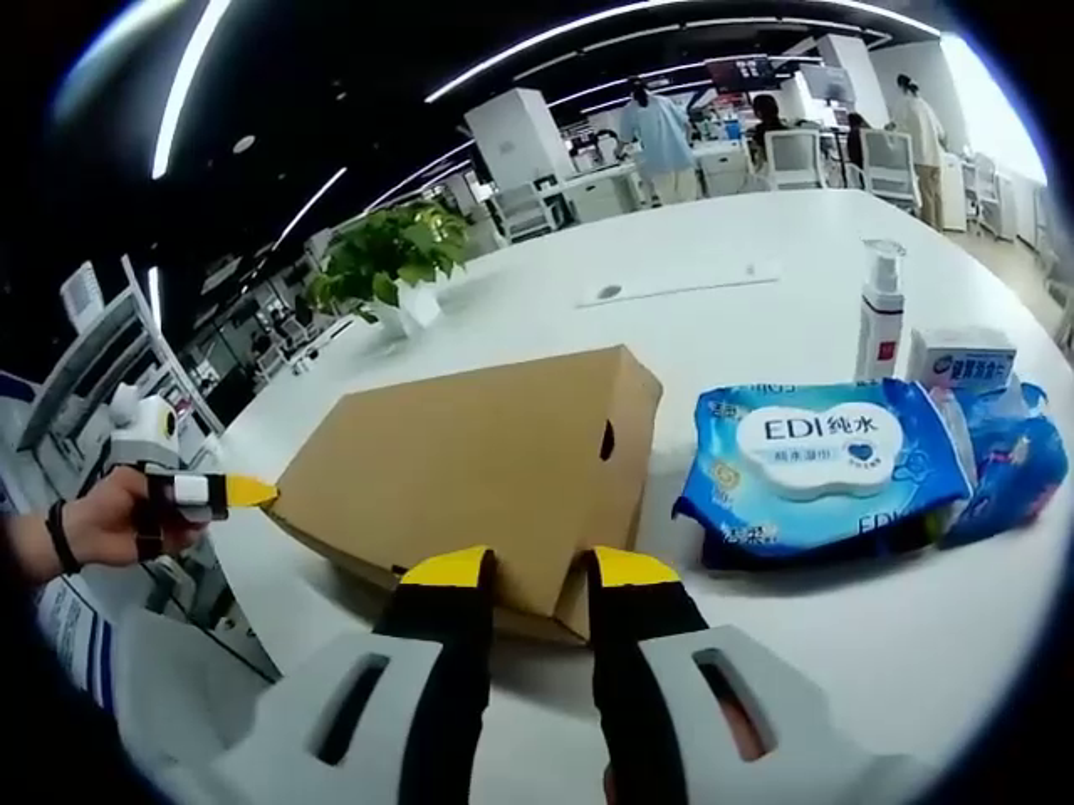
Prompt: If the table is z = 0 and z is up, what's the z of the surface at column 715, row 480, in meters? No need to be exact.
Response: 0.04m

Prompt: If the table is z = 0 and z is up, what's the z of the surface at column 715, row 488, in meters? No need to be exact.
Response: 0.04m

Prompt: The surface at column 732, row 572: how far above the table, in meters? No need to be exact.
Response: 0.00m

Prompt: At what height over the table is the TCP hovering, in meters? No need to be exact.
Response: 0.08m

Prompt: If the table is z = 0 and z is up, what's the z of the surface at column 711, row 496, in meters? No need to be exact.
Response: 0.04m

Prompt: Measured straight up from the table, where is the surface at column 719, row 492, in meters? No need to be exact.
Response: 0.04m

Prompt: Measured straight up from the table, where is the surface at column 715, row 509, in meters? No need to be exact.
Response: 0.04m

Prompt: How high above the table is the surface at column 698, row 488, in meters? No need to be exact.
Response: 0.05m

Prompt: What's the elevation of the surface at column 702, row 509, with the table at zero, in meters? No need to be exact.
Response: 0.05m

